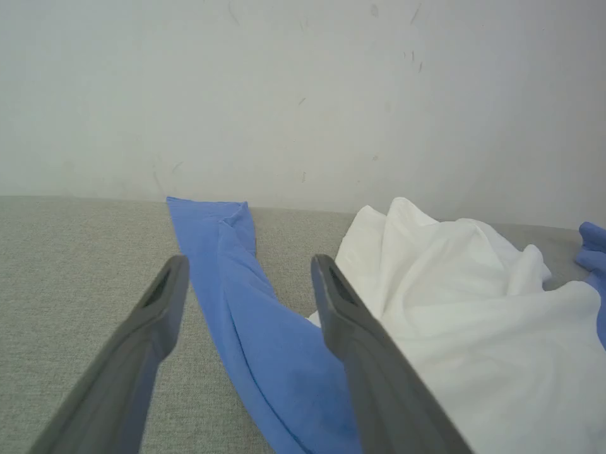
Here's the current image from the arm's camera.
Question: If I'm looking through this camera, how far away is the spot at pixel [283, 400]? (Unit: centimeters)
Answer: About 16.8cm from the camera.

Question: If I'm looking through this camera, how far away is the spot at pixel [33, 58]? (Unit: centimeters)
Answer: About 38.4cm from the camera.

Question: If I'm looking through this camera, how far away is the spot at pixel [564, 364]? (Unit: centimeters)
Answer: About 25.7cm from the camera.

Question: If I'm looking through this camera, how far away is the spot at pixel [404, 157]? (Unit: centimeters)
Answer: About 60.2cm from the camera.

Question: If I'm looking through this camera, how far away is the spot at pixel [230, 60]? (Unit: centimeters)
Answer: About 44.8cm from the camera.

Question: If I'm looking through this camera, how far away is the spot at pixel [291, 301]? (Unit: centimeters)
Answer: About 26.1cm from the camera.

